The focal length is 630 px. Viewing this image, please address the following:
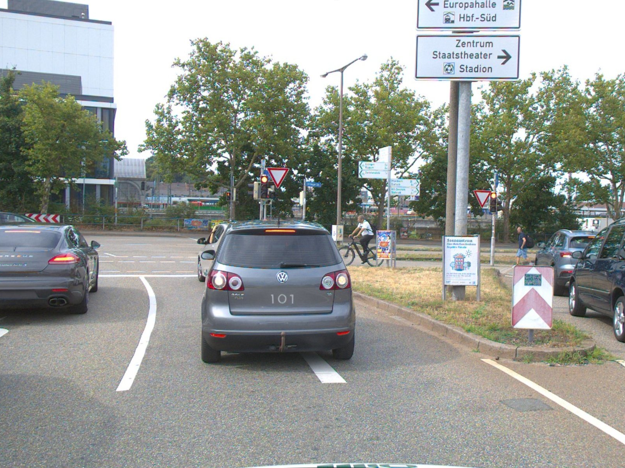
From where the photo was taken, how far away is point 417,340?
8322 millimetres

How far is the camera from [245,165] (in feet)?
157

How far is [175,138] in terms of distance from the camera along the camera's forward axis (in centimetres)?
4502

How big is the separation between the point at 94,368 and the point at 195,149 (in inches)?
1554

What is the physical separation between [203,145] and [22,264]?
3488 centimetres

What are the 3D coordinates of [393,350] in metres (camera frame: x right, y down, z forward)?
(0.99, 1.35, 7.68)

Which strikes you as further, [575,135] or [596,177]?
[596,177]

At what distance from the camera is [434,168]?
165ft

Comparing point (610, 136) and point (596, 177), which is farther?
point (596, 177)

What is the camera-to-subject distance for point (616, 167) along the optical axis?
54.5 meters

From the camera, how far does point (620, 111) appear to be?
5431cm

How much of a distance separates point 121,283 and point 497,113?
1824 inches

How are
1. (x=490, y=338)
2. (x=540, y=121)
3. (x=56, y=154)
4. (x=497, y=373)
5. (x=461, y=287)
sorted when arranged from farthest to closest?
(x=540, y=121), (x=56, y=154), (x=461, y=287), (x=490, y=338), (x=497, y=373)

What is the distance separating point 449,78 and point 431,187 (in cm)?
4015

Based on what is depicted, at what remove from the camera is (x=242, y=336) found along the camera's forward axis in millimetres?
6555

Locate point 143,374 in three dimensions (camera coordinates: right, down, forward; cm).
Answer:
(-171, 136, 646)

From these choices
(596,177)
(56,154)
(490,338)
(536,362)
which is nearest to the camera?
(536,362)

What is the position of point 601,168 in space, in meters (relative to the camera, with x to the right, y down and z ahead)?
(26.57, -5.77, 57.05)

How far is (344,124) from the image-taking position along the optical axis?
45.4m

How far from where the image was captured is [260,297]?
6395 mm

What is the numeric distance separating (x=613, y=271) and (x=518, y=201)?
4614 cm

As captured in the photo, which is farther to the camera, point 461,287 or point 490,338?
point 461,287

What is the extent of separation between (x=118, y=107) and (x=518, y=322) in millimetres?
59411
